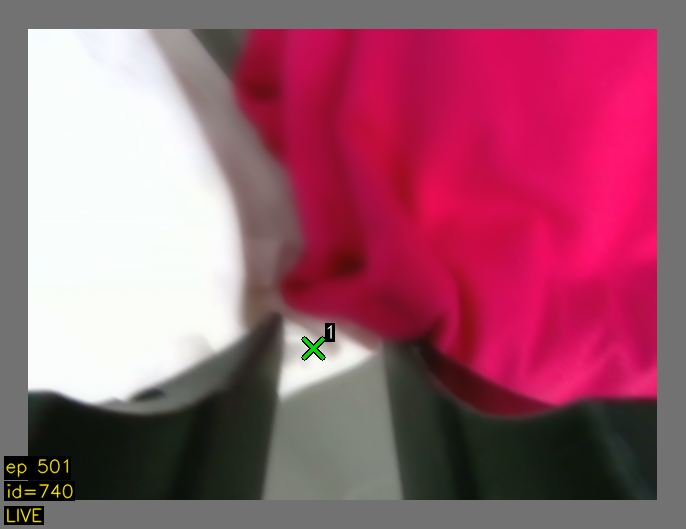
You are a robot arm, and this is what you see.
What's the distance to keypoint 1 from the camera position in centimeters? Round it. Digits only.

16

